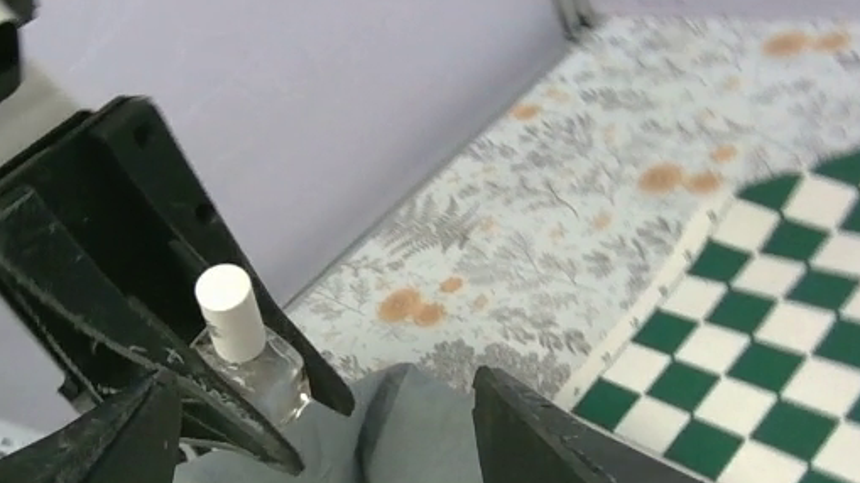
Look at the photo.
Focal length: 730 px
Fingertips: closer than 9 cm to the white cap @ x=223, y=284?
a) No
b) Yes
=> b
How much do the fingers need to go left or right to get in line with the bottle @ x=249, y=355?
a) left: 2.3 cm
b) right: 2.3 cm
=> a
if the hand moves 8 cm straight ahead, does it still fall short of the bottle @ x=249, y=355
a) Yes
b) No
=> b
